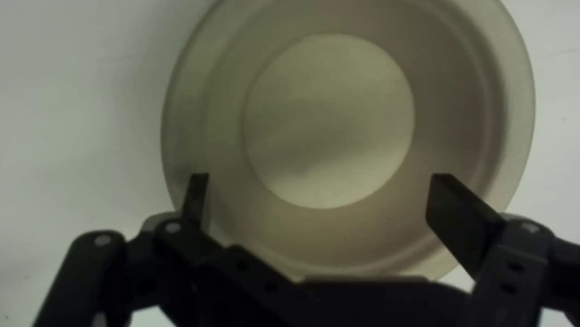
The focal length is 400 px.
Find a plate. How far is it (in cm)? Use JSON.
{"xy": [332, 113], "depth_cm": 20.4}
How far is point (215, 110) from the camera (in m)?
0.180
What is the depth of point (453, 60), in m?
0.183
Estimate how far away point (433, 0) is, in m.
0.163
